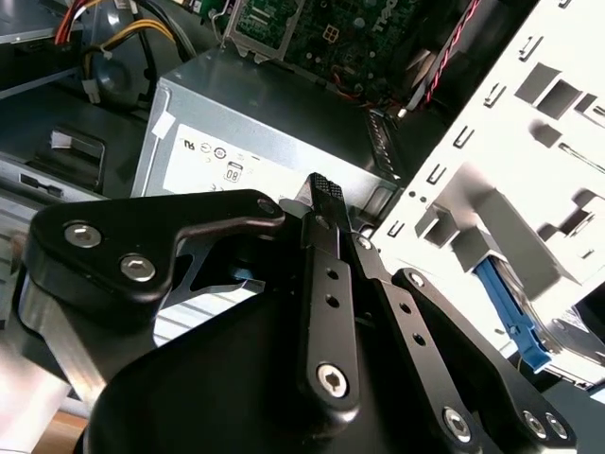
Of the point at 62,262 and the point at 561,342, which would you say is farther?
the point at 561,342

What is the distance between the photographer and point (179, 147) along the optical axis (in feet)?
0.676

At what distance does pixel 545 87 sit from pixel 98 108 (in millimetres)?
378

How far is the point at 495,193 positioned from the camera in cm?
37.3

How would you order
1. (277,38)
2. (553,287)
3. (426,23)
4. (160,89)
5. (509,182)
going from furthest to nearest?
1. (509,182)
2. (277,38)
3. (553,287)
4. (426,23)
5. (160,89)

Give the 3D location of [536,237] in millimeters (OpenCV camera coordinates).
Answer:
(196, 11, 308)

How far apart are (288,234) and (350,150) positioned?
0.120m

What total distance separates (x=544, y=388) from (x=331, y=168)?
2248mm

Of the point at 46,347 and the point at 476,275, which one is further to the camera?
the point at 476,275

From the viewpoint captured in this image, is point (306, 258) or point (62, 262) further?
point (306, 258)

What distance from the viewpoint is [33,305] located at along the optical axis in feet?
0.241

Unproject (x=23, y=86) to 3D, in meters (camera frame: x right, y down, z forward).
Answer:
(-0.198, -0.099, 0.263)

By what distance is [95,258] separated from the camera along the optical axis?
69 millimetres

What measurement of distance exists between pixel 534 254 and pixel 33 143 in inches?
15.08

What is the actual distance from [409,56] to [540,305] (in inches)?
7.96

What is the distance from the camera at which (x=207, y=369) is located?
6.4 centimetres

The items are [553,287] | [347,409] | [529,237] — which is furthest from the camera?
[529,237]

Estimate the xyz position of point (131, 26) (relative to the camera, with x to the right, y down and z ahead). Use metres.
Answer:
(-0.118, -0.139, 0.257)

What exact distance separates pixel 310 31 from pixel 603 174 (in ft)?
1.034

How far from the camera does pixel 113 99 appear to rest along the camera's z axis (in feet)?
1.114

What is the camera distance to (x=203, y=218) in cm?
9.5

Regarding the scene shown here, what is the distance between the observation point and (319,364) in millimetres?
65

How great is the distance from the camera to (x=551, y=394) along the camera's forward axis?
1869mm
